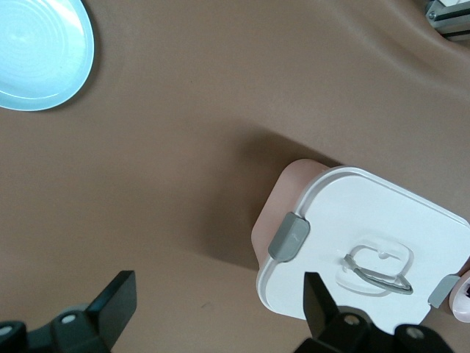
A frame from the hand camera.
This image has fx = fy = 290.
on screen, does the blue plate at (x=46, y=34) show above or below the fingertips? Above
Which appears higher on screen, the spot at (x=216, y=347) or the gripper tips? The gripper tips
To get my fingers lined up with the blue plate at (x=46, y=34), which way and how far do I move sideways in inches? 9.2 to the left
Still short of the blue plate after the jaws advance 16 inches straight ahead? Nope
